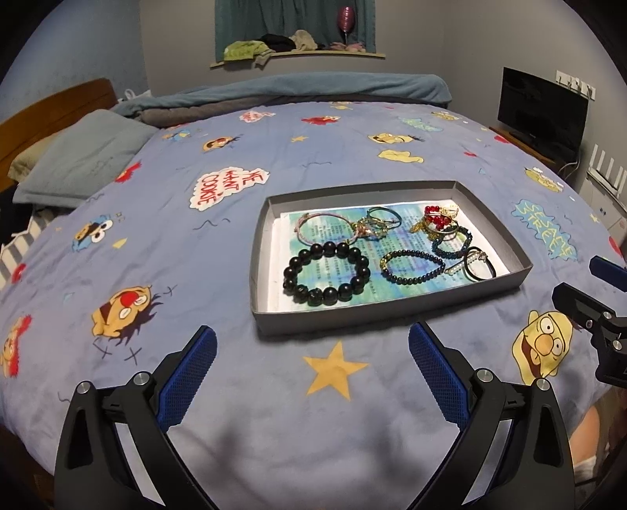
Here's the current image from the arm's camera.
As the crow flies, the surface at (492,360) to the surface at (152,242) is 46.0 cm.
Seen from the camera, the surface at (443,244) lies further off than the surface at (411,363) by about 9.1 cm.
The camera sees the surface at (343,417) at a depth of 15.7 cm.
From the surface at (483,427) to the surface at (443,244) it is 26.2 cm.
The depth of the surface at (483,427) is 4.2 cm.
Between the surface at (152,242) and the surface at (164,84), the lens is nearest to the surface at (152,242).
Looking through the camera, the surface at (492,360) is about 16.5 cm away.
